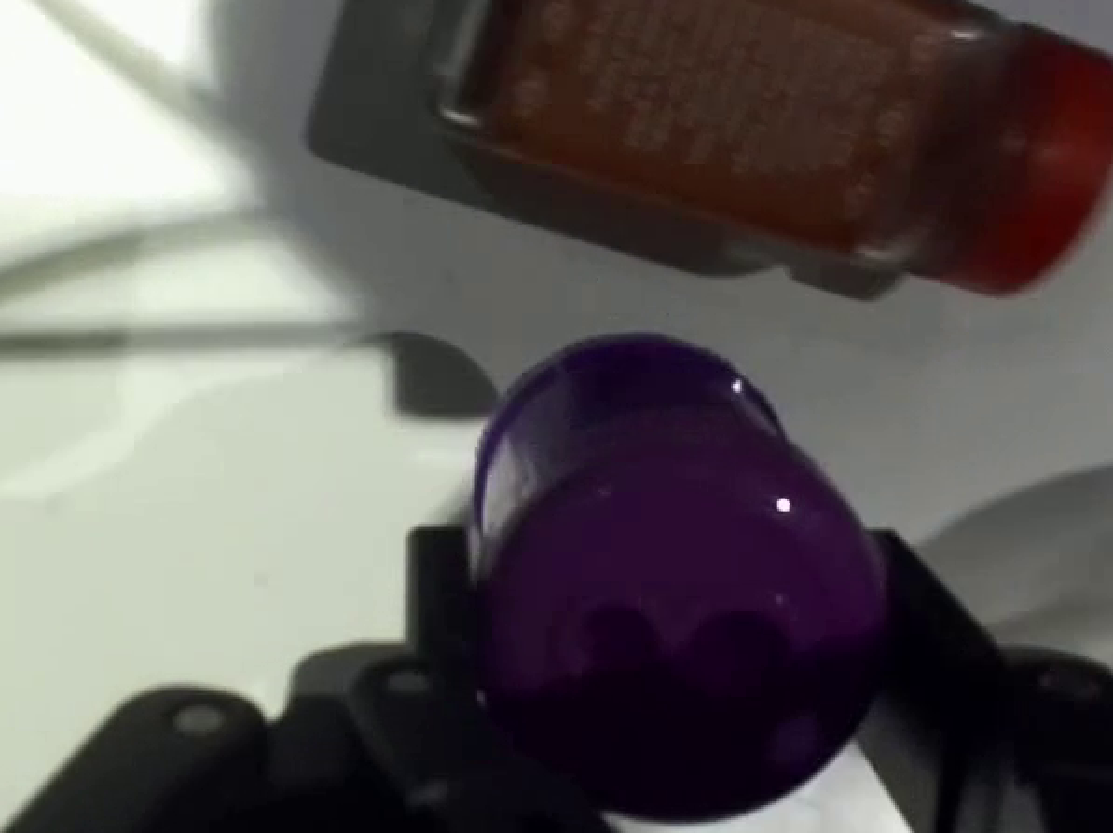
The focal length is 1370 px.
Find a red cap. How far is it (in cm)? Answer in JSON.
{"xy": [1069, 88], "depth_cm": 21.0}
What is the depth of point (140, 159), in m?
0.248
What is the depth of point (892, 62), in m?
0.205
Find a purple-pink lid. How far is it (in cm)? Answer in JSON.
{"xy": [679, 569], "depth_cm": 14.0}
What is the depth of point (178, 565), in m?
0.278
